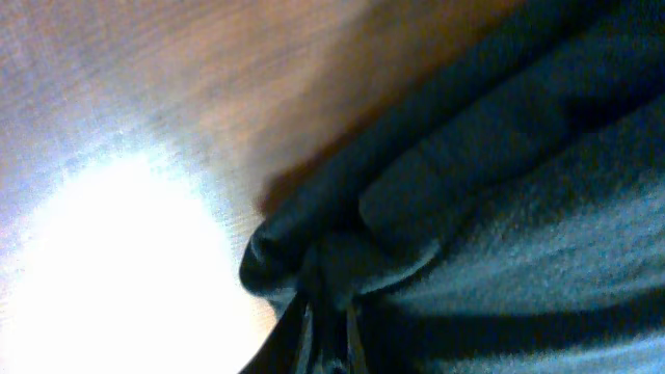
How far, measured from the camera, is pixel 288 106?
86 millimetres

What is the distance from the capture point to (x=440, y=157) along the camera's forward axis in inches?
3.83

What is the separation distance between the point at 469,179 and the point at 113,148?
0.317 ft

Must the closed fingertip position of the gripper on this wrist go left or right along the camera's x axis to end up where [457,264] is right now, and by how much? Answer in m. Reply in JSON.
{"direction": "right", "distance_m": 0.038}

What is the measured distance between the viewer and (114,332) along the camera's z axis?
0.124 metres

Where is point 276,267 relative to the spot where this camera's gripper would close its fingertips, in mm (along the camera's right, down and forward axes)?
(-17, -9, 11)

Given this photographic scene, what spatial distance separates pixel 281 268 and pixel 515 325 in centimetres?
9.1

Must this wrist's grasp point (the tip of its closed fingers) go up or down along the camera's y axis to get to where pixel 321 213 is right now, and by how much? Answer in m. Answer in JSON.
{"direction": "up", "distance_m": 0.026}

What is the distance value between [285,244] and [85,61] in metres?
0.067

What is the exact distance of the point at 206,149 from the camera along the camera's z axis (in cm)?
8.9

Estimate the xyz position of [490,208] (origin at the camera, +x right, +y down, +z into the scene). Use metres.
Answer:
(0.046, 0.006, 0.099)

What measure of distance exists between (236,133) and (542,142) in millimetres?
87

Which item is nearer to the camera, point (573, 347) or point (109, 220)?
point (109, 220)

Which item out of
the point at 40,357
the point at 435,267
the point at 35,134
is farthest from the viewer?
the point at 40,357

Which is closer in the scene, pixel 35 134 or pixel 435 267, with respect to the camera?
pixel 35 134

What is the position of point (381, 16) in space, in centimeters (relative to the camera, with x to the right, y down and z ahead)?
(1.1, -4.0, 7.8)

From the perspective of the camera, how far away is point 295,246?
0.105 m

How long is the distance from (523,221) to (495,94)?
0.124 feet

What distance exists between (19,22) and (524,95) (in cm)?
11.9

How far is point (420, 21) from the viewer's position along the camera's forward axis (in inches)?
3.15

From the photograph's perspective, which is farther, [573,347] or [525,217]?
[573,347]

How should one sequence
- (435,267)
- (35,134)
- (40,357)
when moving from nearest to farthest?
(35,134) → (435,267) → (40,357)

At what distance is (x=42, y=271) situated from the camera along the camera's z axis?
4.00 inches

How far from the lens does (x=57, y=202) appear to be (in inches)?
3.51

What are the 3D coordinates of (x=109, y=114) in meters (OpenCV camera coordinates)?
(-0.053, -0.017, 0.079)

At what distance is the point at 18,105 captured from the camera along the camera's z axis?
0.243 ft

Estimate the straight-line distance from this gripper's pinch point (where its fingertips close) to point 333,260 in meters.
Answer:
0.013
